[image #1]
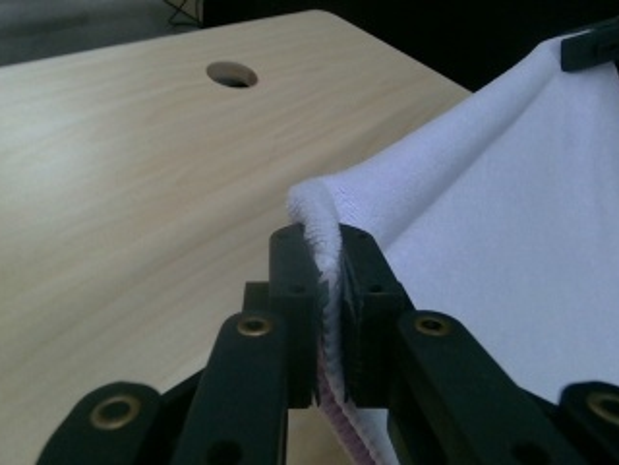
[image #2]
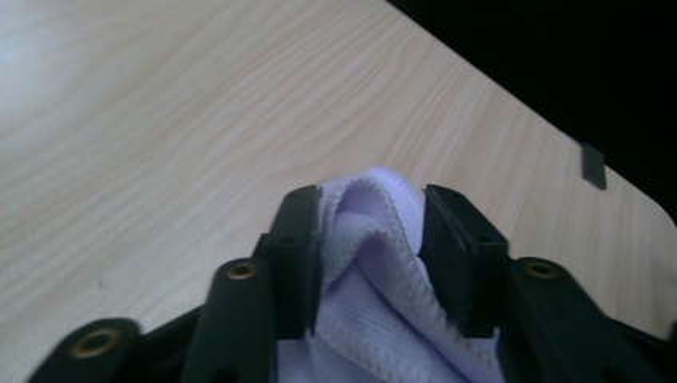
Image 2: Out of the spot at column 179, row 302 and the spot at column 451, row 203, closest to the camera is the spot at column 451, row 203.
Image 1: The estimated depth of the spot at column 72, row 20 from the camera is 1587mm.
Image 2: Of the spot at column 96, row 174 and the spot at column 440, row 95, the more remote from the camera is the spot at column 440, row 95.
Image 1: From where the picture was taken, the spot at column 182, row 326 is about 211mm away.
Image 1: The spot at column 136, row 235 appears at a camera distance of 241mm.
